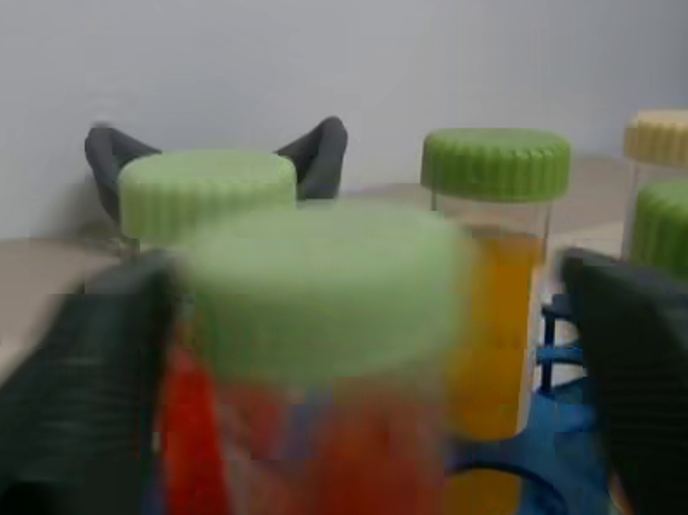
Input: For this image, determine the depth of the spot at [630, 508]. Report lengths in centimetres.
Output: 8.2 centimetres
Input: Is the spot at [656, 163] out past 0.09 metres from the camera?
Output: yes
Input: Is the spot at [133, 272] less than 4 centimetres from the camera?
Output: no
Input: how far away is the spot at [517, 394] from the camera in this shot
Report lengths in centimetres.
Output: 18.0 centimetres
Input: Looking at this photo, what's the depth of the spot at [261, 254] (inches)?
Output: 3.7 inches
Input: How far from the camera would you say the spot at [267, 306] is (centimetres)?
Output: 8.4 centimetres
